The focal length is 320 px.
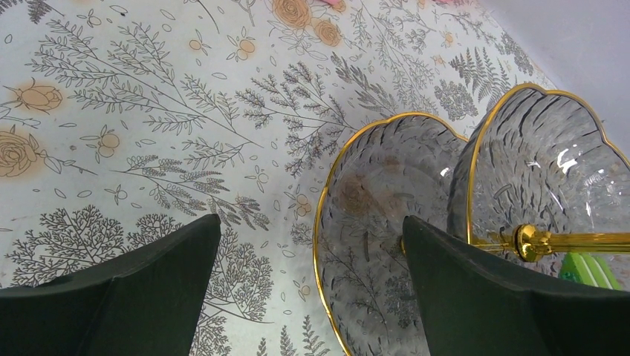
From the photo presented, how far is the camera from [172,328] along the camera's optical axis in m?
0.101

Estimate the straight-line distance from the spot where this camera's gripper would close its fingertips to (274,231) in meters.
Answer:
0.105

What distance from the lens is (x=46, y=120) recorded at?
0.194 meters

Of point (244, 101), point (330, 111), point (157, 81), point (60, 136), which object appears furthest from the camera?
point (330, 111)

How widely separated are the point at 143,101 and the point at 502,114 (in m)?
0.239

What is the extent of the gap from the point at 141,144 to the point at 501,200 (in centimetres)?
24.1

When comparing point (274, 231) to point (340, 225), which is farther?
point (340, 225)

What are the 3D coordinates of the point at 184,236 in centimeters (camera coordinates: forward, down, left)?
(11.2, 1.9, 4.6)

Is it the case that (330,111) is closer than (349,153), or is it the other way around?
(349,153)

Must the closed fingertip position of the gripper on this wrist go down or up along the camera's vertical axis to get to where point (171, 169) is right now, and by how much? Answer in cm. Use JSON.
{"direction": "up", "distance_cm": 2.7}

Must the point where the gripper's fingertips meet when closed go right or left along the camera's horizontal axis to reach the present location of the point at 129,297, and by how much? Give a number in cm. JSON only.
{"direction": "left", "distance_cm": 4.4}

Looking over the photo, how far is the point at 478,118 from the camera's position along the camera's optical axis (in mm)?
398

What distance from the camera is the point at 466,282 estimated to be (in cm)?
8.8

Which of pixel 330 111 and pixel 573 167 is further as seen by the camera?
pixel 330 111

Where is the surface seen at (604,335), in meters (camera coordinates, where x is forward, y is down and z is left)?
(0.050, 0.024, -0.046)

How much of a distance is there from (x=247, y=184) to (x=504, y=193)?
0.589ft

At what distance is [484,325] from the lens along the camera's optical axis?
0.259 feet

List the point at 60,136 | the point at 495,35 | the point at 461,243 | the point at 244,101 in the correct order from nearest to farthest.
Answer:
the point at 461,243 → the point at 60,136 → the point at 244,101 → the point at 495,35

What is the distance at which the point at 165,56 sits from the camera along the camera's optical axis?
23.4 centimetres

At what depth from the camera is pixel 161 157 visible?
8.67 inches

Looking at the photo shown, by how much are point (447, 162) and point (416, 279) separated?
0.251m

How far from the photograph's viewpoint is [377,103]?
32.3 cm

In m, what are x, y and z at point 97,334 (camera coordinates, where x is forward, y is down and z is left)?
(0.067, 0.032, 0.046)

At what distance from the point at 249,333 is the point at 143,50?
8.55 inches

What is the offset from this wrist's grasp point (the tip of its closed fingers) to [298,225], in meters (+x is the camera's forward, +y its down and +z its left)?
(0.109, 0.017, 0.012)

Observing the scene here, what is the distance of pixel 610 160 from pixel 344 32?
245mm

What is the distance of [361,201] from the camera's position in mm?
288
